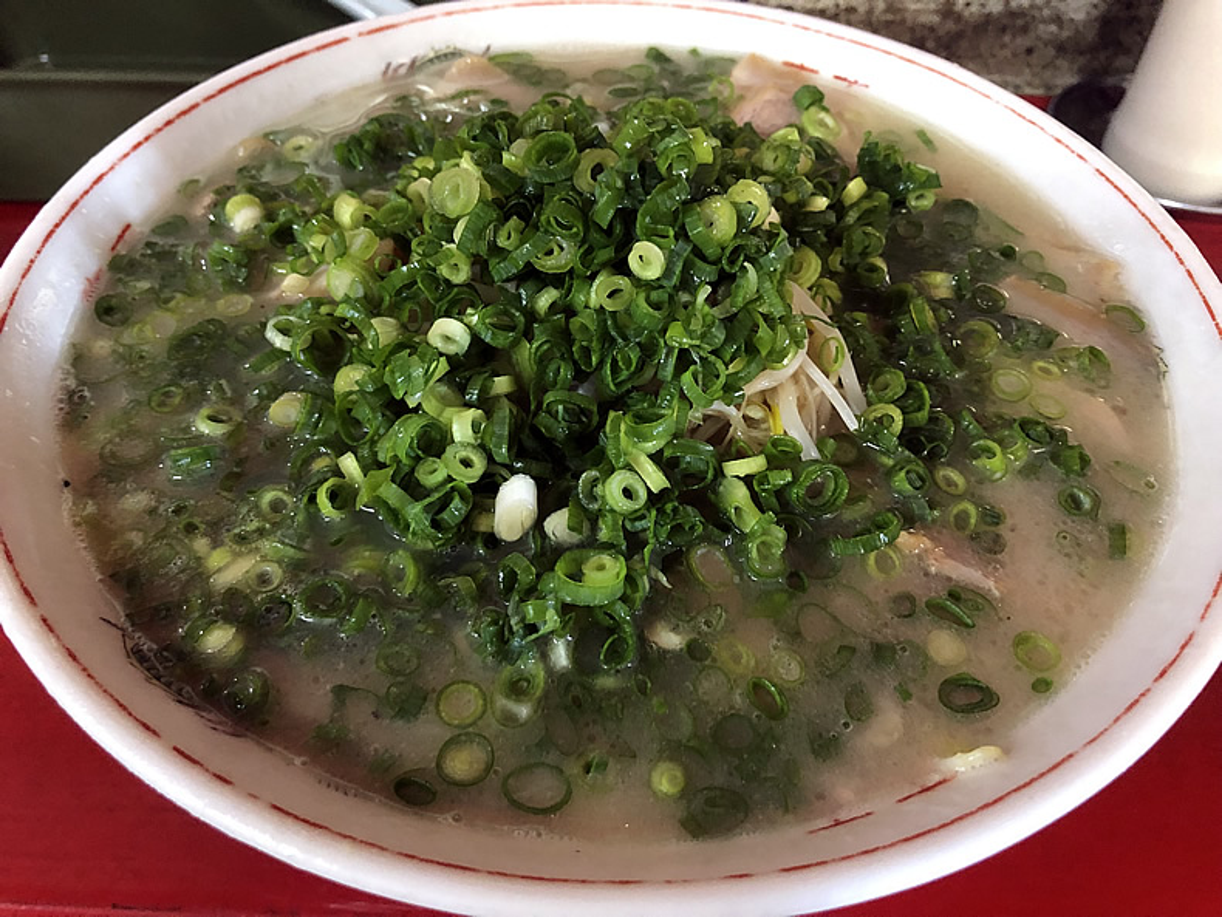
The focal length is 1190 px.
**the depth at the tonkotsu soup at (611, 452)?**
Depth: 19.6 cm.

**longest dimension the tonkotsu soup at (611, 452)**
Best guess, 18.5 cm.

